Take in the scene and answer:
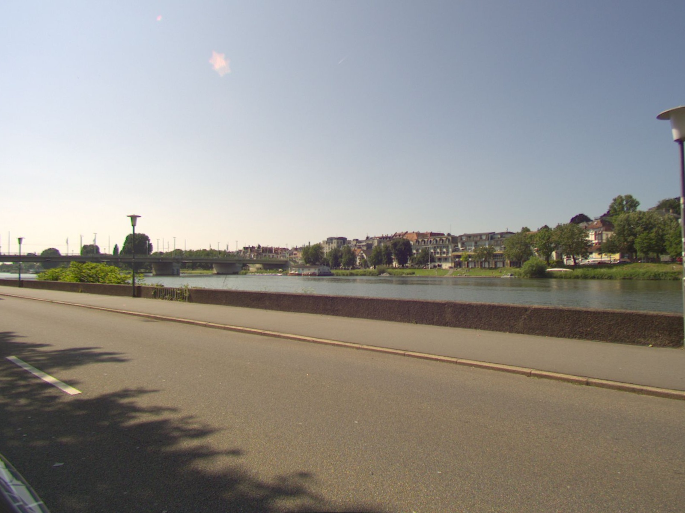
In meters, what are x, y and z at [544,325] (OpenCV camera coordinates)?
(4.06, 1.35, 8.63)

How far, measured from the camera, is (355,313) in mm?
11782

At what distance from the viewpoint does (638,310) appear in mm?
7910

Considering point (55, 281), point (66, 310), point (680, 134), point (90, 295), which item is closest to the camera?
point (680, 134)

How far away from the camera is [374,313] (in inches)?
448

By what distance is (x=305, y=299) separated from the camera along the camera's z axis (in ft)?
42.9

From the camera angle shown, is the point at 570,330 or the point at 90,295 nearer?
the point at 570,330

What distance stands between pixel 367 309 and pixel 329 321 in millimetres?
1070

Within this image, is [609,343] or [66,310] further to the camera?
[66,310]

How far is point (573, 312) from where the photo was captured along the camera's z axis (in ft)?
27.2

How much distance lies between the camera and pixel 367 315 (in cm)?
1157

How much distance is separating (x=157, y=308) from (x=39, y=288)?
68.7 ft

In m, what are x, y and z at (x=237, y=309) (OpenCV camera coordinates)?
(-3.68, 1.82, 14.98)

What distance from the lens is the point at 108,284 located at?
84.3ft

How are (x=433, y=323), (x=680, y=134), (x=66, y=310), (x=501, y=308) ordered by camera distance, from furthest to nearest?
(x=66, y=310)
(x=433, y=323)
(x=501, y=308)
(x=680, y=134)

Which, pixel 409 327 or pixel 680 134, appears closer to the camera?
pixel 680 134

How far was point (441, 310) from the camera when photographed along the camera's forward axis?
10.1 metres

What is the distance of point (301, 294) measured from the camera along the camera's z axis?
1358cm

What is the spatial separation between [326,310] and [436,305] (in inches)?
139

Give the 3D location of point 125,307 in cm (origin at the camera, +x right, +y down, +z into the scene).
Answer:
(-860, 195, 1681)

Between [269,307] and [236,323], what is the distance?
107 inches

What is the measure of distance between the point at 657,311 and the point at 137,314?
1403 cm

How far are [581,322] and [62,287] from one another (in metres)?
29.9
